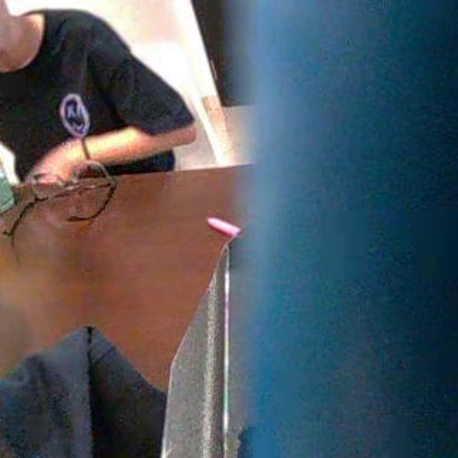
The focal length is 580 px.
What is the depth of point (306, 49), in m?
0.06
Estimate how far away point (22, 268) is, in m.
0.71
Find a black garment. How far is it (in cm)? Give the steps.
Location: (83, 87)
Opposite edges: (46, 10), (85, 136)
Span in pixels = √((85 − 46)² + (136 − 10)²) = 132 px
Real span ≈ 23.9 cm
Depth = focal length × real span / span in pixels = 580 × 23.9 / 132 = 105.0 cm
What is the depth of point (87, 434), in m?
0.30
